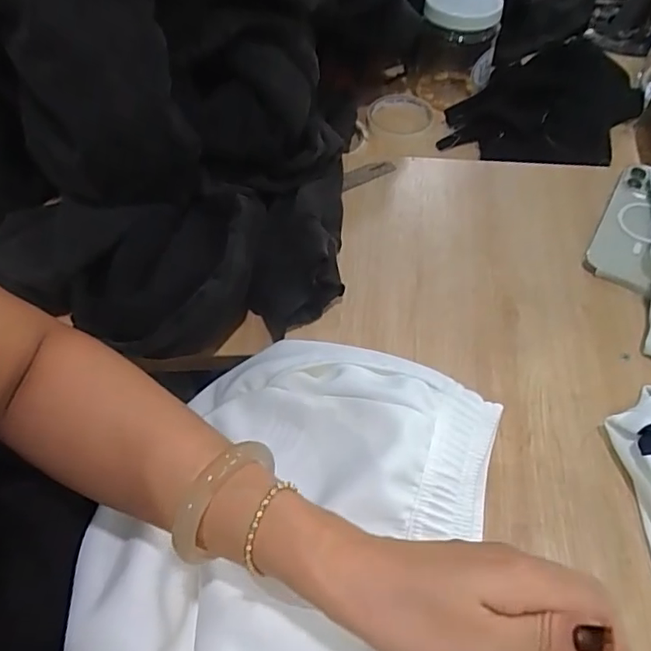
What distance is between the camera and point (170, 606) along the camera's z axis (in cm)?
35.3

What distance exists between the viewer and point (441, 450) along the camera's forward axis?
0.371 metres

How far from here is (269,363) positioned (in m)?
0.436

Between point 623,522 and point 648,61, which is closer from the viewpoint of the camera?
point 623,522

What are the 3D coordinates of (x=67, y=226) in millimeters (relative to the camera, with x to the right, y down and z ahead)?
(-229, -89, 500)

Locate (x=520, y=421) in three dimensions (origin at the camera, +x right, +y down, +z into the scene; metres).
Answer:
(0.148, 0.073, 0.414)

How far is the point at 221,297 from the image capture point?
470mm

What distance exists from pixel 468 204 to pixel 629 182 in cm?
16.6

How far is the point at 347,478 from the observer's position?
1.180ft

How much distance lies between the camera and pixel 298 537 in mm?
257

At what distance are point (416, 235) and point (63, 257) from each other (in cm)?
32.0

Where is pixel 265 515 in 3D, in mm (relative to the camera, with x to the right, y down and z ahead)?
(-28, 90, 265)

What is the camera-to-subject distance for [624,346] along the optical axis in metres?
0.446

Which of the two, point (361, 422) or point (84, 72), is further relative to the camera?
point (84, 72)

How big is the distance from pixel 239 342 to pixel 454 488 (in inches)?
9.64

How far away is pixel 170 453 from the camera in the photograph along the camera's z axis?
0.962 ft

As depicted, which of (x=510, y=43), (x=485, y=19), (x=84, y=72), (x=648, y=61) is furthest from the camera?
(x=510, y=43)

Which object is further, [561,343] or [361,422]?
[561,343]

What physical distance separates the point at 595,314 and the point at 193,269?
344mm

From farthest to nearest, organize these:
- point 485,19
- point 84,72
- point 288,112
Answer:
1. point 485,19
2. point 288,112
3. point 84,72

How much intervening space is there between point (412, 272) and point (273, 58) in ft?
0.766

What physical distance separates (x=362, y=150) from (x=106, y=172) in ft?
1.010

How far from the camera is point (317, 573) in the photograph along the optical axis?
248mm
